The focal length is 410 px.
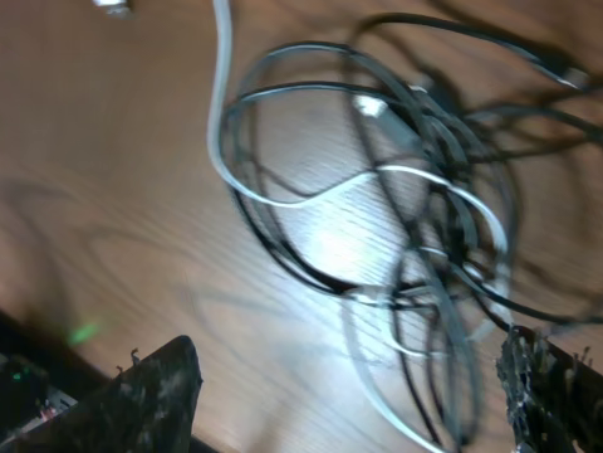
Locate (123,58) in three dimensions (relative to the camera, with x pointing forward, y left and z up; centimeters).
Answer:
(29.7, 12.4, 11.8)

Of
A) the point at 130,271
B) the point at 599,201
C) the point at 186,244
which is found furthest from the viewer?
the point at 130,271

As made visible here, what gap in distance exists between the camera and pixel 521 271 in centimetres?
23.3

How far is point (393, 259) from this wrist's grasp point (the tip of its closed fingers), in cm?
17.8

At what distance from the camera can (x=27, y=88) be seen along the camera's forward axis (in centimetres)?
34.4

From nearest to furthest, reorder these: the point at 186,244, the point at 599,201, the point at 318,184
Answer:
the point at 599,201 < the point at 318,184 < the point at 186,244

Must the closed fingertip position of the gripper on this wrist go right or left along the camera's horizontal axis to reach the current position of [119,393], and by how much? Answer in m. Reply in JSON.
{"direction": "left", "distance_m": 0.040}

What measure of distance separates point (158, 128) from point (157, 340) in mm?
198

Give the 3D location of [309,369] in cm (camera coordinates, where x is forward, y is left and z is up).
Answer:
(32.8, -0.7, -11.4)

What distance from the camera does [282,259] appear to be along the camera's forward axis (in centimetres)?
30.1

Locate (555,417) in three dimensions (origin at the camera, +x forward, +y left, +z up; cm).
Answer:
(6.6, -4.4, -3.3)

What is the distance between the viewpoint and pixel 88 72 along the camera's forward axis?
12.32 inches

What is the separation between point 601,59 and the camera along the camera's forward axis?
0.184m

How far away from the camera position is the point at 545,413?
69 mm

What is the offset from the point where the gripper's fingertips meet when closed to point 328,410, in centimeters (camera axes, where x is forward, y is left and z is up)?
(24.1, -1.4, -11.7)

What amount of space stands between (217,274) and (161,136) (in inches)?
4.44

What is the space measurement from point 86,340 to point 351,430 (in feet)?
0.930

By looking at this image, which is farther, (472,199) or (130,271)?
(130,271)

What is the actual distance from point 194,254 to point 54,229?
15.3cm

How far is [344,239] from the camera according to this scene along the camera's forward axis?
0.275 meters

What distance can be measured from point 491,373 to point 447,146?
0.156 m

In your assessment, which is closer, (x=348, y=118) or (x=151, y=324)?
(x=348, y=118)

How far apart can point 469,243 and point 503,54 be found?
0.350ft

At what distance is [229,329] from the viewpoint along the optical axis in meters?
0.348

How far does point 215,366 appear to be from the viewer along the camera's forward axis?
0.371 metres

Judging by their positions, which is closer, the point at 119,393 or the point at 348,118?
the point at 119,393

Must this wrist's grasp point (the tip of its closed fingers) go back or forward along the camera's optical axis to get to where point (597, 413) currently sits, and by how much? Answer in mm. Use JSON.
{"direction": "back", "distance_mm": 36}
